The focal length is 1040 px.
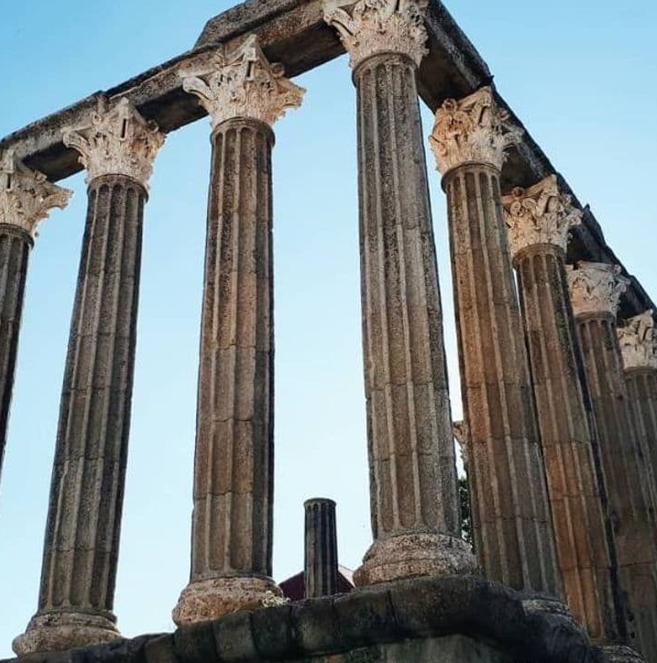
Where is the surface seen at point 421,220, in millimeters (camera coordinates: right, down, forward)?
(1166, -1409, 13262)

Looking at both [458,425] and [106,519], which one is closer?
[106,519]

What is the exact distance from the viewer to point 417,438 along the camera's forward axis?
11.8m

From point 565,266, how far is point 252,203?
7253mm

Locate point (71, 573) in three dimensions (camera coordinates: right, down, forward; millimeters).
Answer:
(-3349, 3164, 13549)

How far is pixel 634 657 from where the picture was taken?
1467cm

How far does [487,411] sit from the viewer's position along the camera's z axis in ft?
48.0

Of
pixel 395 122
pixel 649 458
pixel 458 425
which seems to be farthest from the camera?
pixel 458 425

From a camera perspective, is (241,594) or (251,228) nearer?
(241,594)

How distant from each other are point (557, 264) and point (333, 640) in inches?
422

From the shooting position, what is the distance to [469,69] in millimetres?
17079

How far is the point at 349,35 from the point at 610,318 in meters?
8.54

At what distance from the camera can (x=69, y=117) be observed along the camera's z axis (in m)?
18.1

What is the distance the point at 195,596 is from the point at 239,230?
5190 mm

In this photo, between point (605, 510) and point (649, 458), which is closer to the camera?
point (605, 510)

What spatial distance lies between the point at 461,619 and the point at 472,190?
8.73 m

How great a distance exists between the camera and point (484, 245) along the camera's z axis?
15646 millimetres

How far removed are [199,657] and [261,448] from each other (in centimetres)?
353

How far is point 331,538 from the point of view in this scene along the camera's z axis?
79.4 ft

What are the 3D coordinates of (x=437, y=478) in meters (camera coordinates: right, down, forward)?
(1.19, 1.61, 11.58)

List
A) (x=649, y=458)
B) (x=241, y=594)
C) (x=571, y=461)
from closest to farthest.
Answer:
(x=241, y=594)
(x=571, y=461)
(x=649, y=458)

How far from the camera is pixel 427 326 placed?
12.5 meters

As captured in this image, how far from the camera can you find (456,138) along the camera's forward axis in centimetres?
1683
